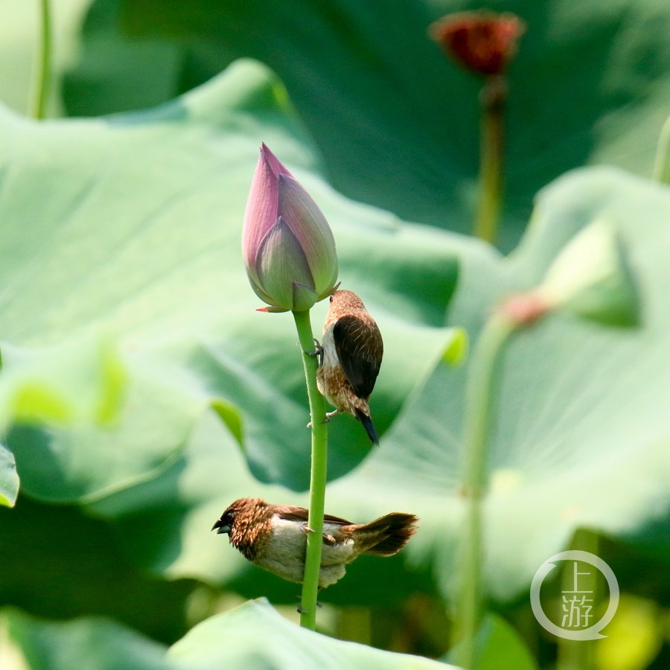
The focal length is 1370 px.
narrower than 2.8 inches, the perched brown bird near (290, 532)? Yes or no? yes
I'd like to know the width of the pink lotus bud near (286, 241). 1.9 inches
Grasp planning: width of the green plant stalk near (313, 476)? 0.3 inches
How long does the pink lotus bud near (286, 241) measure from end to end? 3.5 inches
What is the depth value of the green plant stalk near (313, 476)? 27.4 inches
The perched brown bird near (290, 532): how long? 4.5 inches
